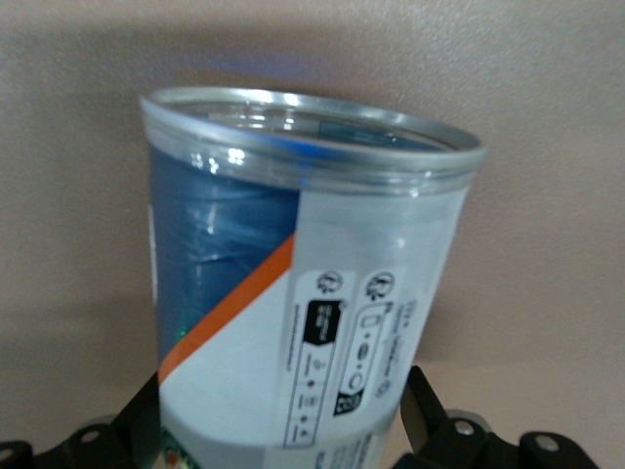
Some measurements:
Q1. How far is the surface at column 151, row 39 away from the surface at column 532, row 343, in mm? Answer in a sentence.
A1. The straight-line distance between the surface at column 151, row 39 and the surface at column 532, row 343 is 174 millimetres.

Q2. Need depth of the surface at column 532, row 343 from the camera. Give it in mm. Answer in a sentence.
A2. From the lens, the surface at column 532, row 343 is about 152 millimetres away.

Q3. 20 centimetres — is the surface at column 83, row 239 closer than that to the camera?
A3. Yes.

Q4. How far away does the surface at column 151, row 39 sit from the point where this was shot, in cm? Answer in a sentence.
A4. The surface at column 151, row 39 has a depth from the camera of 10.7 centimetres.

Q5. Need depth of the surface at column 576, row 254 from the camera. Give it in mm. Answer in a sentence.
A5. Looking through the camera, the surface at column 576, row 254 is about 135 millimetres away.

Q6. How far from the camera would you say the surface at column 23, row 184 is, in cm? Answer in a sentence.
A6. The surface at column 23, row 184 sits 12.5 centimetres from the camera.

